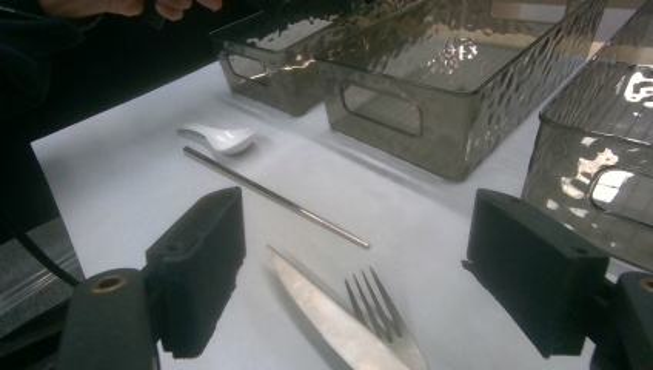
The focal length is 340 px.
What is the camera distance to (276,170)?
0.310 meters

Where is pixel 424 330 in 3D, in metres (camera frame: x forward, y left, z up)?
(0.182, -0.054, -0.079)

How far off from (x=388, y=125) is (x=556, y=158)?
124 millimetres

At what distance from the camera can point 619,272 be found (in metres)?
0.184

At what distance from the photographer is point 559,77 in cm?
32.0

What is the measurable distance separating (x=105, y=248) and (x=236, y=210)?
244mm

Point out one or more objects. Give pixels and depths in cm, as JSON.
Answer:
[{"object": "fork", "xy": [401, 341], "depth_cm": 17.7}, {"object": "bins", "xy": [431, 145], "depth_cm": 25.0}, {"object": "spoon", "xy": [219, 137], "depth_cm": 35.0}]

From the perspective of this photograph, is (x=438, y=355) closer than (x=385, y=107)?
Yes

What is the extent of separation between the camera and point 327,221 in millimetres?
252

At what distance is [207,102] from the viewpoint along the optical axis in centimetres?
44.4

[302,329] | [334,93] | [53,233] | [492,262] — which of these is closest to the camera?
[492,262]

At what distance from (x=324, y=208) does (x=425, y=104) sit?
0.107 metres

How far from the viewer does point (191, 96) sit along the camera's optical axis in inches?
18.35

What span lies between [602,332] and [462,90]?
13.15 inches

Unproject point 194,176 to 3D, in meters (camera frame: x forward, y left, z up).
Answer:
(0.326, 0.127, 0.010)

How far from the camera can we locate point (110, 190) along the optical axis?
0.334m

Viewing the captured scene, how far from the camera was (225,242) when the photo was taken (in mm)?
83

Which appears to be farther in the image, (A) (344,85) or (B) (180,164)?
(B) (180,164)
